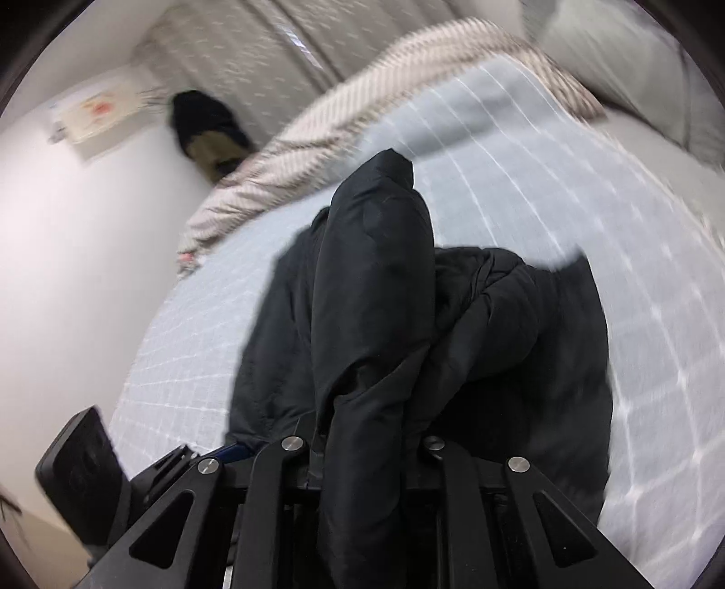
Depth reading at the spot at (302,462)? 7.4 cm
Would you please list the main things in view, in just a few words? Black fabric, bed, checked cover, striped cloth, gripper.
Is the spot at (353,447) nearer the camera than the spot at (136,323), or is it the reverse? the spot at (353,447)
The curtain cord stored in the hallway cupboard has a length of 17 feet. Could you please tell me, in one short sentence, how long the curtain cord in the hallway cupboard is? The curtain cord is 17 feet long.
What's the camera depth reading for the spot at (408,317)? 9.2 cm
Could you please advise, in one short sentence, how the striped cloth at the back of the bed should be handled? Grasp a loose fold gently and lift it slowly so it doesn't snag or drag other bedding.
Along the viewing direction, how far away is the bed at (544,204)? 27.8 cm
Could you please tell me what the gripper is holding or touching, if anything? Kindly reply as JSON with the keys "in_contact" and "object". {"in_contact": true, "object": "black fabric item, possibly a garment"}
